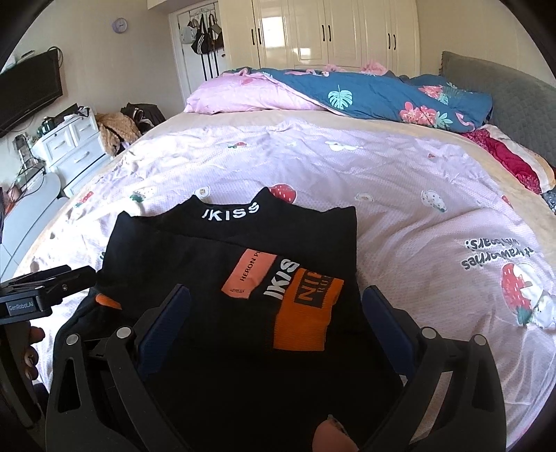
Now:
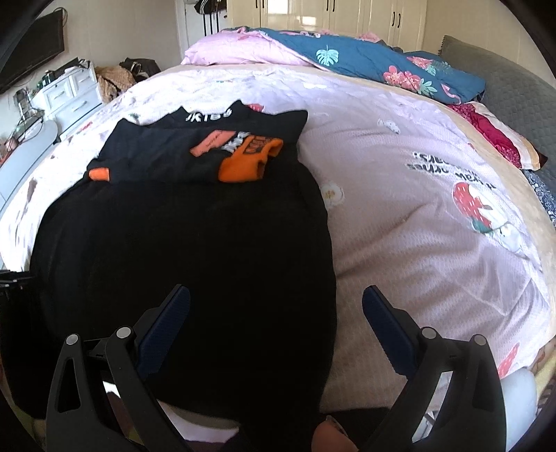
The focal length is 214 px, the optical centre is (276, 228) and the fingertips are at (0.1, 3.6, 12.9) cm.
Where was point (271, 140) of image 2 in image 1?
[331, 283]
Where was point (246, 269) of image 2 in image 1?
out of view
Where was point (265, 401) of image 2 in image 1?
out of view
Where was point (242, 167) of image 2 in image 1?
[302, 332]
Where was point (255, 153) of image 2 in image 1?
[313, 305]
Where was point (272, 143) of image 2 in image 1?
[333, 288]
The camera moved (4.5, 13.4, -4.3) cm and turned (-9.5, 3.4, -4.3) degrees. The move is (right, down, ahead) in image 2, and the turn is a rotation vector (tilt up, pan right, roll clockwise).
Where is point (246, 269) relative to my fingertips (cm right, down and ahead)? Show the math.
Same point in image 1: out of view, so can't triangulate
Depth by eye ≈ 15.6 cm
Right of the camera = (x - centre x) · depth / focal length = (246 - 276) · 15.6 / 214 = -2.2 cm
Down from the camera = (y - centre y) · depth / focal length = (269 - 228) · 15.6 / 214 = 3.0 cm
From the fingertips = (right, down, depth) - fingertips = (-2.2, 3.0, 15.6) - (0.1, 3.6, 12.9) = (-2.3, -0.6, 2.7) cm
Between the fingers? no
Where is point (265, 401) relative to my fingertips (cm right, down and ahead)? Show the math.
Same point in image 1: out of view, so can't triangulate
Depth by eye ≈ 9.8 cm
Right of the camera ≈ -0.7 cm
Down from the camera ≈ 10.5 cm
From the fingertips = (right, down, depth) - fingertips = (-0.7, 10.5, 9.8) - (0.1, 3.6, 12.9) = (-0.8, 6.9, -3.1) cm
Between the fingers? no
